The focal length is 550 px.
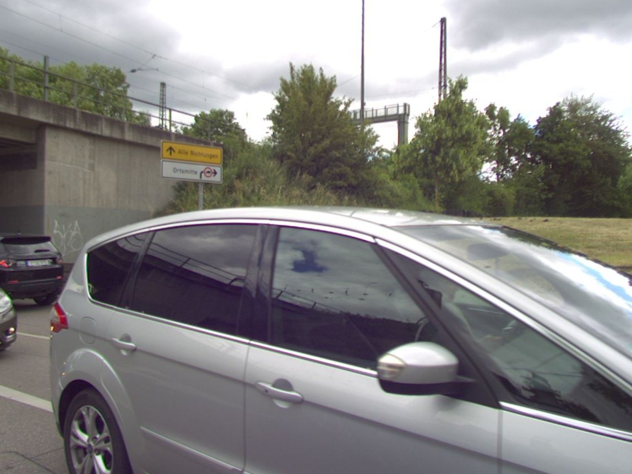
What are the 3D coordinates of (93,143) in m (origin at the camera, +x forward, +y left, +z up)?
(19.82, 8.13, 3.30)

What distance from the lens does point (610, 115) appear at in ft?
194

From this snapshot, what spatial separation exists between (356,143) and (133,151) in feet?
31.9

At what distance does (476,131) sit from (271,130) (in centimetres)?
1057

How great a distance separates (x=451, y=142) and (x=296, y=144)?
33.6 feet

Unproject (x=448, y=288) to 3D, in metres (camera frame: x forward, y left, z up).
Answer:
(2.95, -0.70, -0.26)

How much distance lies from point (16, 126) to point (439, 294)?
1842 centimetres

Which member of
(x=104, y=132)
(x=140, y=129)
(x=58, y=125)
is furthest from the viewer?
(x=140, y=129)

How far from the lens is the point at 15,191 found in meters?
18.7

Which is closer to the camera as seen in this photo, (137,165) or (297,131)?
(137,165)

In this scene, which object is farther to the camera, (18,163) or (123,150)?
(123,150)

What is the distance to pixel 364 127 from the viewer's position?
93.9ft

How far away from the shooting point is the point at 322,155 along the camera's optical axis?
81.4 feet

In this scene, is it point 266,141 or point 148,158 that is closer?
point 148,158

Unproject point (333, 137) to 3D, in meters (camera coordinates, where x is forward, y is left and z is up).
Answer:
(25.49, -0.83, 4.49)

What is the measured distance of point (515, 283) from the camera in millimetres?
1706

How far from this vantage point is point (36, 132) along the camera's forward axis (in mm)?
18264

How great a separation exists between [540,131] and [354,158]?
3570 cm

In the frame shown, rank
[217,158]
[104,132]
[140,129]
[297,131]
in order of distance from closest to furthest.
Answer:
[217,158]
[104,132]
[140,129]
[297,131]

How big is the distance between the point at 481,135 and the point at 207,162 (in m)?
9.12

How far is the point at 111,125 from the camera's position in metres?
20.1

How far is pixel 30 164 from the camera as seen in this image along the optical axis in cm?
1871

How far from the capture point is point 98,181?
1998cm
